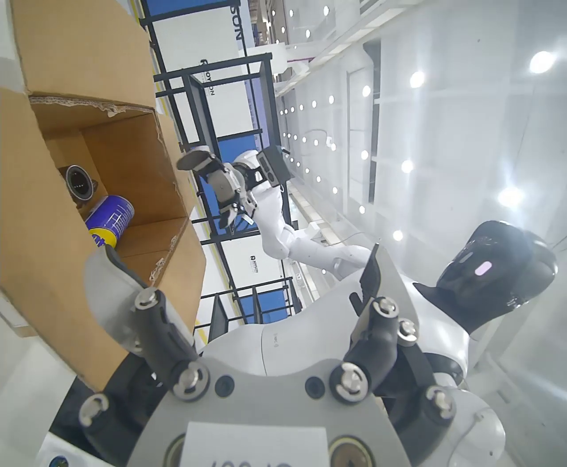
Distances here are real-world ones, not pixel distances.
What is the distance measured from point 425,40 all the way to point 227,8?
3.52 meters

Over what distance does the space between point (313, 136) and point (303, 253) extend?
20.762ft

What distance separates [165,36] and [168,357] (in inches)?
135.49

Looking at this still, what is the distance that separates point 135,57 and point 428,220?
5.45 m

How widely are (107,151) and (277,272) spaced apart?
3532mm

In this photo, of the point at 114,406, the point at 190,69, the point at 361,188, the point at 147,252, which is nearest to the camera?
the point at 114,406

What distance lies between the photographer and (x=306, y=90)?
19.263ft

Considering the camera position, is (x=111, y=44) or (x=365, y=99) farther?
(x=365, y=99)

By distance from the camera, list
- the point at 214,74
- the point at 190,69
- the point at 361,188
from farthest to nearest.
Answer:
1. the point at 361,188
2. the point at 214,74
3. the point at 190,69

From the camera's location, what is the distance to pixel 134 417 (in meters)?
0.07

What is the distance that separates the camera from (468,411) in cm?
30.1

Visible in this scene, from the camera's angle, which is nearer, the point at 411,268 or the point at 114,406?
the point at 114,406

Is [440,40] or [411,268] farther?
[411,268]

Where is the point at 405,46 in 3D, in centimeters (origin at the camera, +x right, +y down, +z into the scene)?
(251.8, -358.1, 367.6)

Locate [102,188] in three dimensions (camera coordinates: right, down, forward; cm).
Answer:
(-35.4, -10.3, 43.0)

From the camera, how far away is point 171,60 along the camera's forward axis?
2.39 meters

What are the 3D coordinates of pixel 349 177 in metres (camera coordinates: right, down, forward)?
(2.139, -1.636, 5.712)

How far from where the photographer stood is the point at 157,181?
0.45m

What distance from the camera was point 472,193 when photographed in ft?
11.95

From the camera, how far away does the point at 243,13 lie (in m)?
2.34

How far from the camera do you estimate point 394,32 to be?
3.70 meters

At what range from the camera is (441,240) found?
4.29 m

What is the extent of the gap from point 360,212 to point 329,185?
4.255 ft
